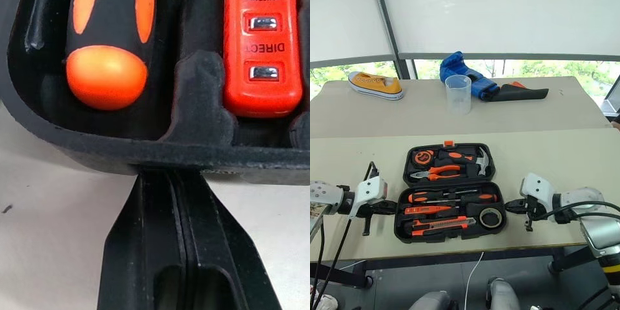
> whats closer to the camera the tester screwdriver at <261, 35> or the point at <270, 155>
The point at <270, 155>.
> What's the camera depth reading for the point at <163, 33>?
11.2 centimeters.
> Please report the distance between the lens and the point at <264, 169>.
6.9 centimeters.
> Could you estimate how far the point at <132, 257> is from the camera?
6.2 centimeters.
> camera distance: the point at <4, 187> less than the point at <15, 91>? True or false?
False.
